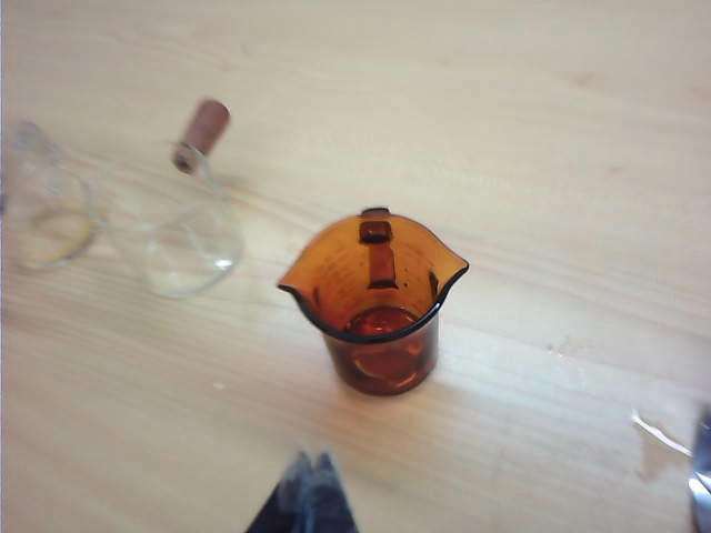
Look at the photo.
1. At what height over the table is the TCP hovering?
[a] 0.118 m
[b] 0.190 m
a
